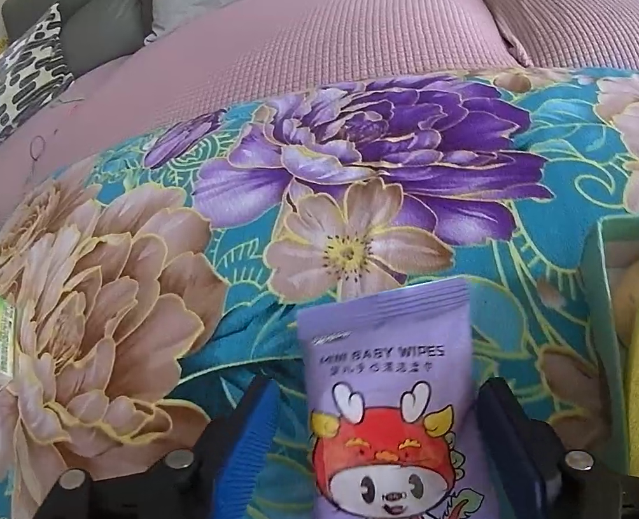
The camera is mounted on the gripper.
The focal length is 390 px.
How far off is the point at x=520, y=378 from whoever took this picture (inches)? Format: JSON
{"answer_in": 4.6}
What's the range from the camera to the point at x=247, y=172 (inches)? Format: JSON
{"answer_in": 9.3}
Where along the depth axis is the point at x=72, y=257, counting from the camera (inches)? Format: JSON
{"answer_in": 10.0}
